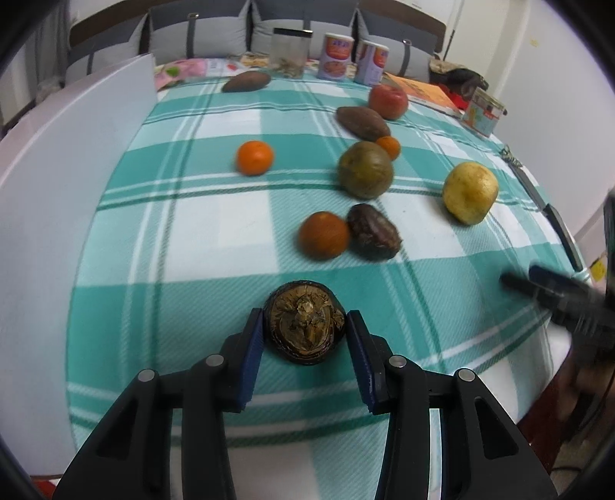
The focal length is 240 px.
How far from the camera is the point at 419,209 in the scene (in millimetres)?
205

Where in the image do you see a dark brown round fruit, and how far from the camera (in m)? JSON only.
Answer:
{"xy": [305, 322], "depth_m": 0.103}

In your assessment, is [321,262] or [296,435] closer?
[296,435]

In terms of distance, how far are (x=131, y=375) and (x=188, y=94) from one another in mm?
429

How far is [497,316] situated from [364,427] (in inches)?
5.81

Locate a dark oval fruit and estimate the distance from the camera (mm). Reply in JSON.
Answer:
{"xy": [374, 231], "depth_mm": 144}

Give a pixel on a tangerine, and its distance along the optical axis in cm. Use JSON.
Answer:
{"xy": [255, 158], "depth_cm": 18.2}

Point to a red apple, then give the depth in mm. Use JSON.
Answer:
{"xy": [388, 101], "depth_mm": 297}

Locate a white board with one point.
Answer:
(58, 185)

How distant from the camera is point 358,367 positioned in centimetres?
8.8

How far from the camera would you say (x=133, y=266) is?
13.3 cm

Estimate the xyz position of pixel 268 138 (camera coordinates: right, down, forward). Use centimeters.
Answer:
(-3.9, -12.6, 23.5)

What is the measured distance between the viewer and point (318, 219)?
0.468 feet

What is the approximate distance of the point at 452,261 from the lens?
0.17 m

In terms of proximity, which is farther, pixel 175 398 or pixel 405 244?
pixel 405 244

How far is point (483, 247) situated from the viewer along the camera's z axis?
7.55 inches

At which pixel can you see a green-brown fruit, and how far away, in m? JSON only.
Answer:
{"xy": [365, 169], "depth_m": 0.170}

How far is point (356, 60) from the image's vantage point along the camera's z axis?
1007mm

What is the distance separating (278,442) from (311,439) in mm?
17

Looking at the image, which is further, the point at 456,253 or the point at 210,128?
the point at 210,128

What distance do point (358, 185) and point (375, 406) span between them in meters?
0.16

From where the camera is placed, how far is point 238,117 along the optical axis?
10.28 inches

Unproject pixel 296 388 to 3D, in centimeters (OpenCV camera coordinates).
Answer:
(-0.4, 6.9, 11.0)
